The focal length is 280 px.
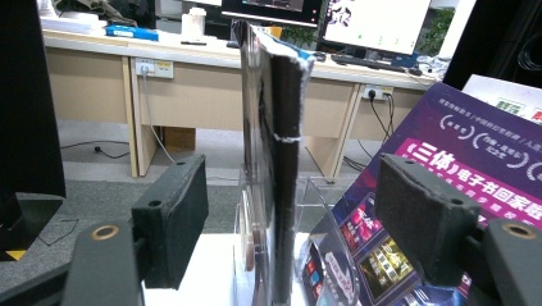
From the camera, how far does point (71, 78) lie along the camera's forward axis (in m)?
1.285

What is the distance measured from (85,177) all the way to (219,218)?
2.628 feet

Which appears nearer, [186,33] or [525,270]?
[525,270]

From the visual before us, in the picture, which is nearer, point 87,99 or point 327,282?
point 327,282

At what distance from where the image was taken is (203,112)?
1472 millimetres

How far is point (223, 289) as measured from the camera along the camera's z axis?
31.6 centimetres

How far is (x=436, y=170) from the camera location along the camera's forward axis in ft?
0.809

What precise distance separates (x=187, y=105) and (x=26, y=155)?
686mm

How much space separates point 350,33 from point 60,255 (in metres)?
1.876

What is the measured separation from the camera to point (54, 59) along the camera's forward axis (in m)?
1.234

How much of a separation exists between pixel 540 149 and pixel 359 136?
1.577 meters

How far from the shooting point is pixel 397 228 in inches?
3.48

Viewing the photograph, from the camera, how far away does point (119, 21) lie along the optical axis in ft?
4.881

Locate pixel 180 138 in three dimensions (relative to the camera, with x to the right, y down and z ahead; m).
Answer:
(-0.625, -0.097, 1.908)

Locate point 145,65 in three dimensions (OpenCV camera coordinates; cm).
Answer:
(-59.4, -41.2, 130.6)

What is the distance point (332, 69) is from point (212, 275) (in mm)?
1354

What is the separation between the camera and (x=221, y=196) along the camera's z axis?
155.6cm

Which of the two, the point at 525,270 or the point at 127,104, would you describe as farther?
the point at 127,104

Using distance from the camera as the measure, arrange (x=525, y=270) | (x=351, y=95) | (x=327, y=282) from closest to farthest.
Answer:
(x=525, y=270), (x=327, y=282), (x=351, y=95)

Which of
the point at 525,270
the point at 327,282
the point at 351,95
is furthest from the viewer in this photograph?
the point at 351,95

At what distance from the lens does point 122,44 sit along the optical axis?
1.251 meters

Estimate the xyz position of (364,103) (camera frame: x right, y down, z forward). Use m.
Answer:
(0.542, -0.289, 1.609)

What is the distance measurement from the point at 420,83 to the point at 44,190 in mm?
1897
